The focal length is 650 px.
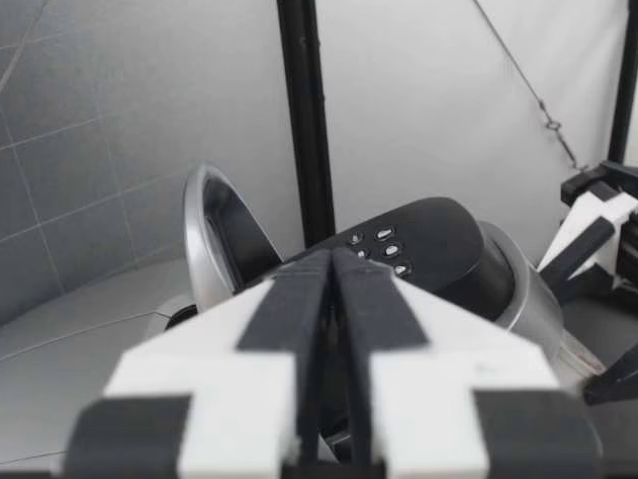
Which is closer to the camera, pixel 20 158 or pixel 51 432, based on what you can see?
pixel 51 432

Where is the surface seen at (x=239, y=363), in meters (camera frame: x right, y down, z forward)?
(-0.008, 0.013, 0.066)

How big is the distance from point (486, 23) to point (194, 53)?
32.3 cm

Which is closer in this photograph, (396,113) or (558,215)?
(396,113)

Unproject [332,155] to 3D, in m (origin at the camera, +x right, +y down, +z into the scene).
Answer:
(0.010, -0.067, 0.511)

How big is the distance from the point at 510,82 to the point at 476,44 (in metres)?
0.08

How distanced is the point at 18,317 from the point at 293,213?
0.22 meters

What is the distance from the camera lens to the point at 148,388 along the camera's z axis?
6.2 cm

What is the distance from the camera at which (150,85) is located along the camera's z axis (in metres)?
0.40

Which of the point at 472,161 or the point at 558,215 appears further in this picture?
the point at 558,215

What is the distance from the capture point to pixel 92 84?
1.216 feet

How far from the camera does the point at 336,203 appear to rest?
1.749 ft

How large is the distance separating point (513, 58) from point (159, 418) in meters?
0.67

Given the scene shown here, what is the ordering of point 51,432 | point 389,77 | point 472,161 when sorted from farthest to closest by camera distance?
point 472,161 > point 389,77 > point 51,432

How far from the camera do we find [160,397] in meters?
0.06

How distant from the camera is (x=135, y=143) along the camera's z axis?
40.2 centimetres

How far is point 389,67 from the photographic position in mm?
532

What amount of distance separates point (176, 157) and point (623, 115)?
27.06 inches

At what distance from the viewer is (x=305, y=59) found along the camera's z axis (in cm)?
45.5

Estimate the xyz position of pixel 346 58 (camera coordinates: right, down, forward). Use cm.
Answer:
(2.1, -13.9, 49.4)

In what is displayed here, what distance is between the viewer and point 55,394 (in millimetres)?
294

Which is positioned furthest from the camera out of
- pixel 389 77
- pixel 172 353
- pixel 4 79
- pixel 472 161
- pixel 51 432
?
pixel 472 161

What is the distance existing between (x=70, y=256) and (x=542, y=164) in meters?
0.58
